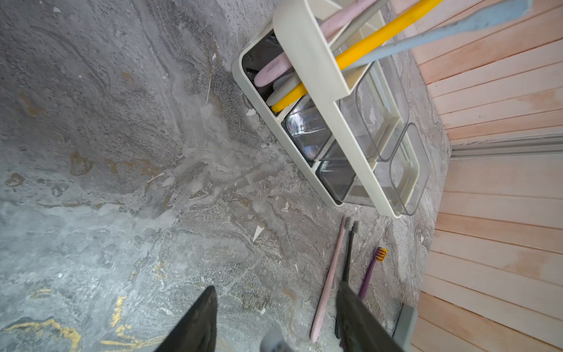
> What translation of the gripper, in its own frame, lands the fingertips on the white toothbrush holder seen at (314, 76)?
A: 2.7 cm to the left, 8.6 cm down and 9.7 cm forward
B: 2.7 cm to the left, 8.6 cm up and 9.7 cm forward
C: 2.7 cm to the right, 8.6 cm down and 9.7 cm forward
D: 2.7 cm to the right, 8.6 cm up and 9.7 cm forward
D
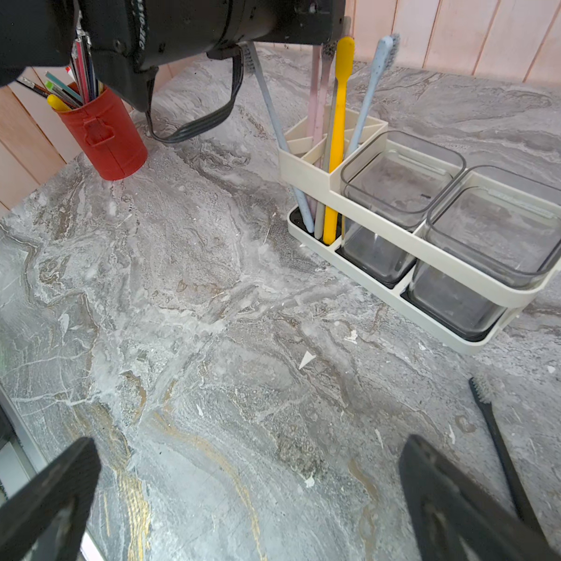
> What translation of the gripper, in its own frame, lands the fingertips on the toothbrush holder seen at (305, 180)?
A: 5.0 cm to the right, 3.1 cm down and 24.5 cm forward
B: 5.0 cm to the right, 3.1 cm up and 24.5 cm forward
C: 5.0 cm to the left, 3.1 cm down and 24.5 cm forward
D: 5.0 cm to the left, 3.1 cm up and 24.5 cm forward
B
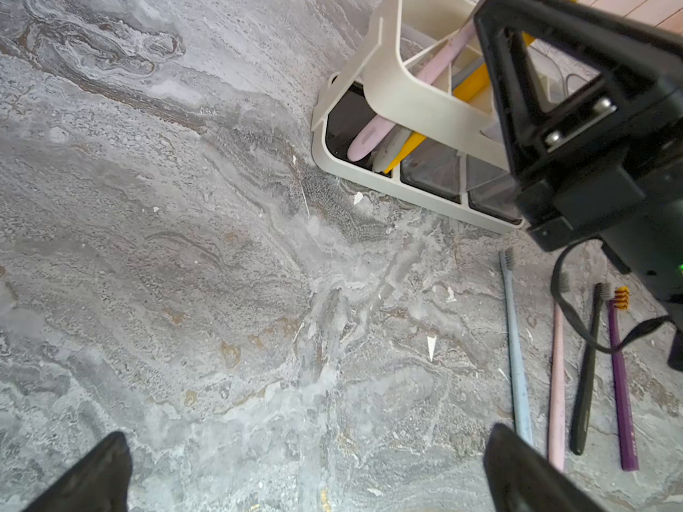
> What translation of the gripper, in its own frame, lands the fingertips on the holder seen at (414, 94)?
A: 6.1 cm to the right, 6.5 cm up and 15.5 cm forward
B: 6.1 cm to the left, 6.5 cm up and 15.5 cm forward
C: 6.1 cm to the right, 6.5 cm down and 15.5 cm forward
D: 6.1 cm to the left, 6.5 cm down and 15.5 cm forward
A
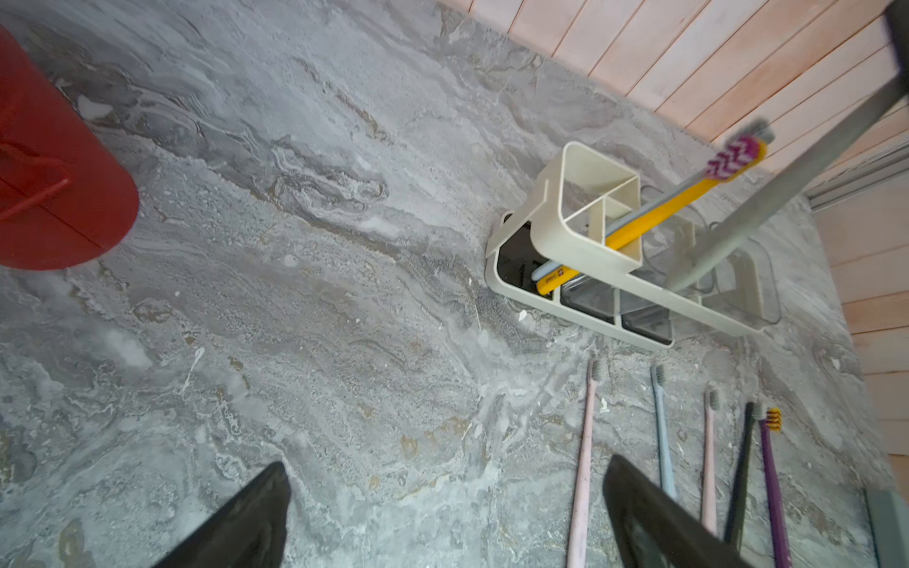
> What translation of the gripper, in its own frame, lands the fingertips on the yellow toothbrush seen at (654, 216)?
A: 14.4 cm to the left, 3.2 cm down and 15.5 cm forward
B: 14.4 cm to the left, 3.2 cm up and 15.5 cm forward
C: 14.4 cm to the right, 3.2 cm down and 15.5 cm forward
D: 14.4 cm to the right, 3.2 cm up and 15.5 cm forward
D
